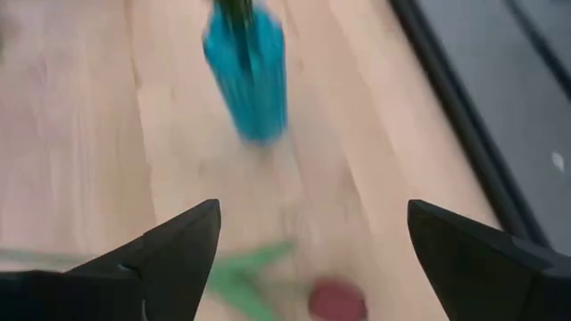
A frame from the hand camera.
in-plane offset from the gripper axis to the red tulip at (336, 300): Right by 1.1 inches; down by 4.8 inches.
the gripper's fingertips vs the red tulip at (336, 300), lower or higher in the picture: Higher.
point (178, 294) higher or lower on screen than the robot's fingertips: Lower.
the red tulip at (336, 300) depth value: 8.6 inches.
